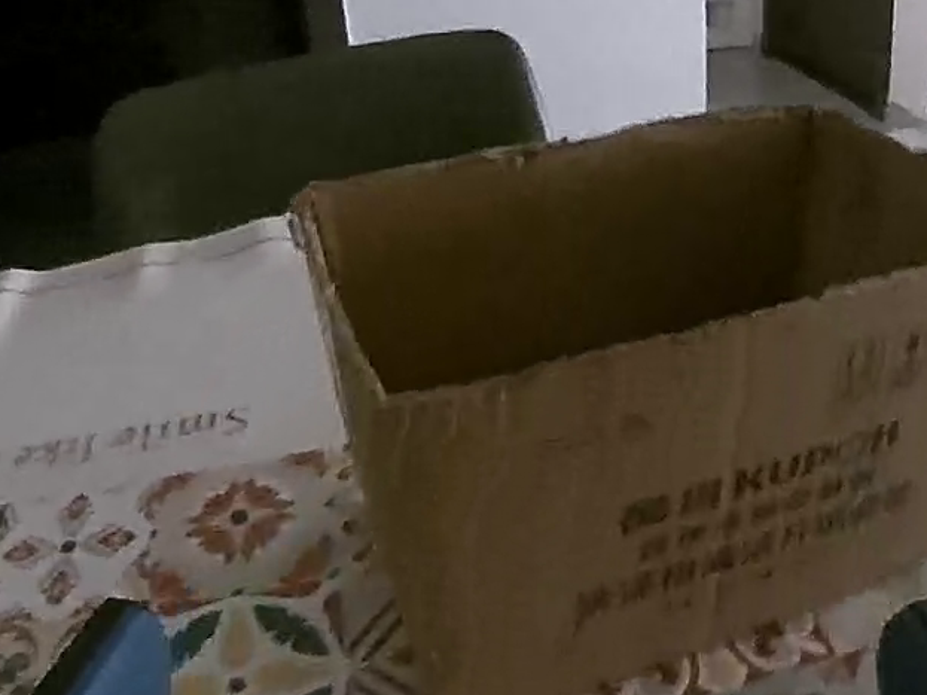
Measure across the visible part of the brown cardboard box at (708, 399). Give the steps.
Real span ~ 20.3 cm
Edge pixels: (640, 126), (763, 620)
Span in pixels = sqrt((763 - 640)**2 + (620 - 126)**2) = 509 px
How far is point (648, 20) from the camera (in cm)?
145.5
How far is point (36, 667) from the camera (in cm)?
33.8
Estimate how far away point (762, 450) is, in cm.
27.2
